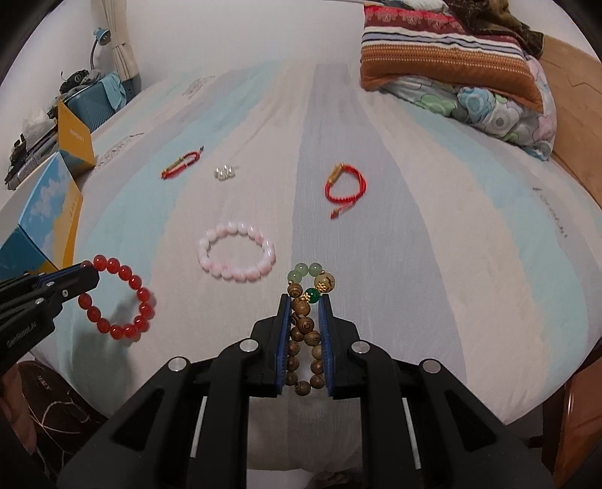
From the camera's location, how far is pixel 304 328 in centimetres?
11.2

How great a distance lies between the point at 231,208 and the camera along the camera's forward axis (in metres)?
0.251

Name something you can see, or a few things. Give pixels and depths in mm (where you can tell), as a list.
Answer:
- bracelet (120,299)
- striped sheet (432,244): 222 mm

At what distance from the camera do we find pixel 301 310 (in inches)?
4.47

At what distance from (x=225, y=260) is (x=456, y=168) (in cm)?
38.8

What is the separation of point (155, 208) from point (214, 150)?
0.502ft

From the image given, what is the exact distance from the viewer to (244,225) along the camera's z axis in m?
0.227

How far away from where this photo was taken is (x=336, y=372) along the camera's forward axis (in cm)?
6.8

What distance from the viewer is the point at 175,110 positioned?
0.605 metres

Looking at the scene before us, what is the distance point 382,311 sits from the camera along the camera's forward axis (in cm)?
17.9

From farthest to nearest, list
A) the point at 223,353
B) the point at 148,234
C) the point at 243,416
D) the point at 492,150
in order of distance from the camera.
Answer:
the point at 492,150, the point at 148,234, the point at 223,353, the point at 243,416

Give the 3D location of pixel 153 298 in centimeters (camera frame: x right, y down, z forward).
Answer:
(-14.6, 5.1, 18.1)

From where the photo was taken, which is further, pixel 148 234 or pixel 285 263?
pixel 148 234

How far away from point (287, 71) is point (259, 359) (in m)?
1.083

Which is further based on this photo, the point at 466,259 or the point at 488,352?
the point at 466,259

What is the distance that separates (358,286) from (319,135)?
298 mm

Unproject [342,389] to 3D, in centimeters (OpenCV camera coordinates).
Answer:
(1.1, 4.6, 6.3)

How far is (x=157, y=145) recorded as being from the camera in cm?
40.0
